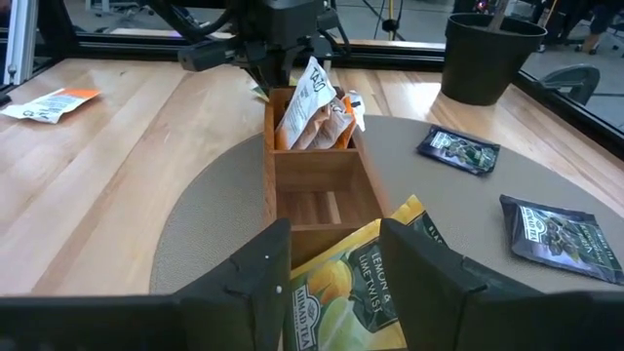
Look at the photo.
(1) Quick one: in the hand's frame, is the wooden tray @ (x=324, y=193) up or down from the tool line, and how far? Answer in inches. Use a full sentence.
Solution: The TCP, moving up or down in the tool frame to center on the wooden tray @ (x=324, y=193), needs to go 1.9 in down.
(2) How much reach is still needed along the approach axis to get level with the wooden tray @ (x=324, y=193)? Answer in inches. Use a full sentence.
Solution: Measured along the approach axis, the fingertips are short of the wooden tray @ (x=324, y=193) by 5.6 in.
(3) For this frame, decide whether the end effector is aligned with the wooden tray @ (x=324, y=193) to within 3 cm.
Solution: no
